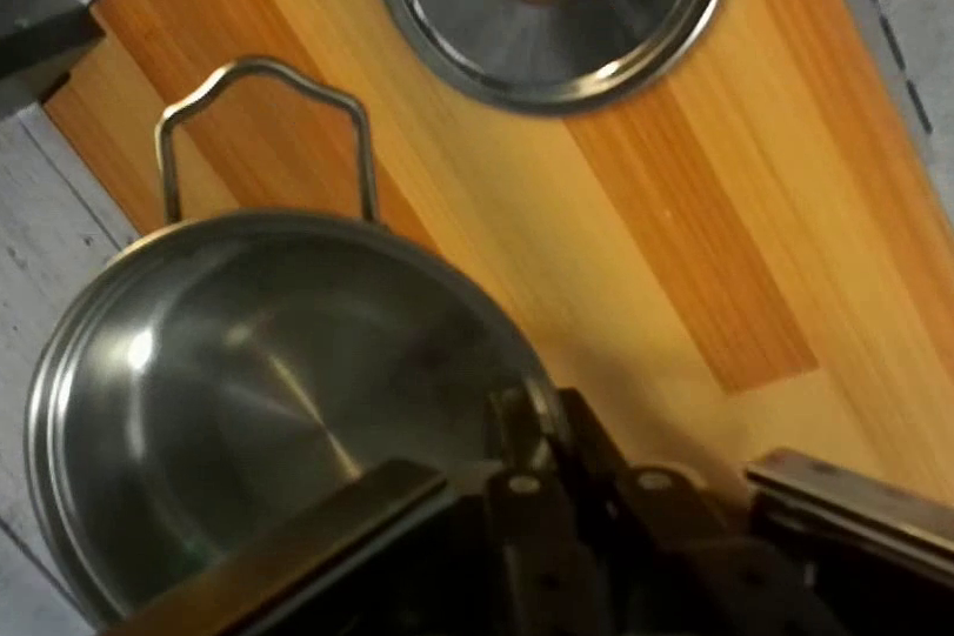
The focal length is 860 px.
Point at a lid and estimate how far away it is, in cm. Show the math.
Position in the image: (548, 22)
Opposite edges: (397, 25), (706, 25)
Apparent span = 706 − 397 = 309 px
Actual span ≈ 8.7 cm
Depth = focal length × actual span ÷ apparent span = 860 × 8.7 ÷ 309 = 24.2 cm
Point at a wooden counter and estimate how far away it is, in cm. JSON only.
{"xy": [504, 186], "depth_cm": 27.2}
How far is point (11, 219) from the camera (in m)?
0.300
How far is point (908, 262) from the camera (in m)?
0.238
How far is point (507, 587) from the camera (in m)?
0.103
